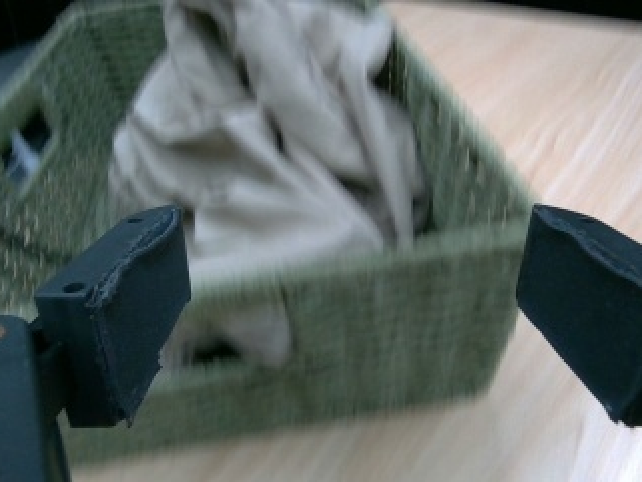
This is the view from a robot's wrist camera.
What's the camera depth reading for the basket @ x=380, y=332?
180 mm

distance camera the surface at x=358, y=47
265 mm

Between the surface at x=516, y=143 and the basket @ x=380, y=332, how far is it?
252 mm

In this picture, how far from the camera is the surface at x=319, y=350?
184 mm

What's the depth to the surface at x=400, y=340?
185 mm

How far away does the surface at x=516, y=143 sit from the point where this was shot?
356 mm

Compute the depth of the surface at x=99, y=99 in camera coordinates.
413 mm

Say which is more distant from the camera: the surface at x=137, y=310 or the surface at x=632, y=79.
the surface at x=632, y=79

